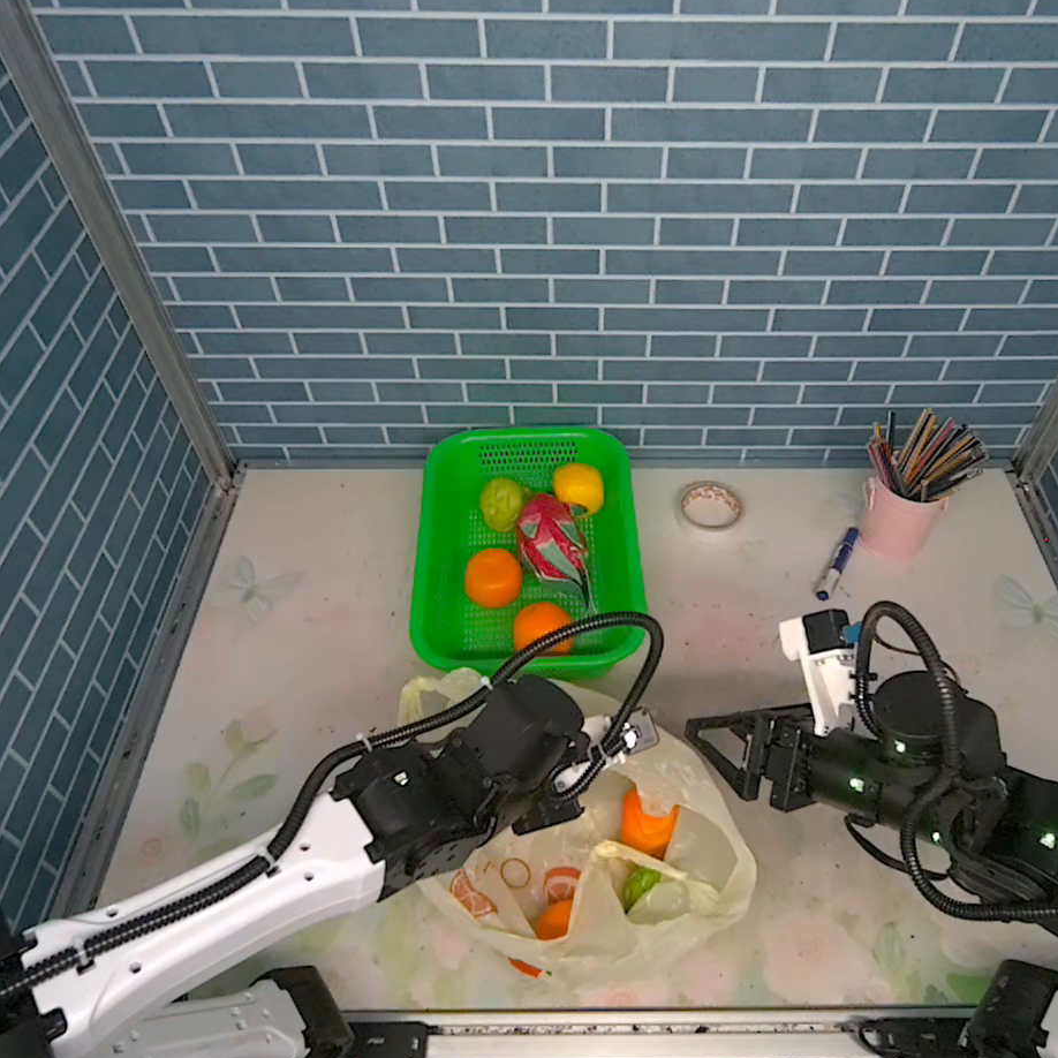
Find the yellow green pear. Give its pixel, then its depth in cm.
(503, 501), 110.9 cm
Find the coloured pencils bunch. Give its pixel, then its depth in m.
(927, 463), 1.076 m
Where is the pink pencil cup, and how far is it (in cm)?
(893, 528), 110.6 cm
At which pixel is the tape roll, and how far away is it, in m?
(709, 506), 1.188 m
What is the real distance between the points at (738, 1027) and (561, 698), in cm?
40.8
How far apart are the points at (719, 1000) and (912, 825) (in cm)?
35.6
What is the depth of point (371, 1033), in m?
0.769
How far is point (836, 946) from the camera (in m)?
0.826
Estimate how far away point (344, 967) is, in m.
0.810
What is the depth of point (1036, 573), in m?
1.131
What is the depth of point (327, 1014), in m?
0.667
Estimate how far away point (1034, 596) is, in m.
1.101
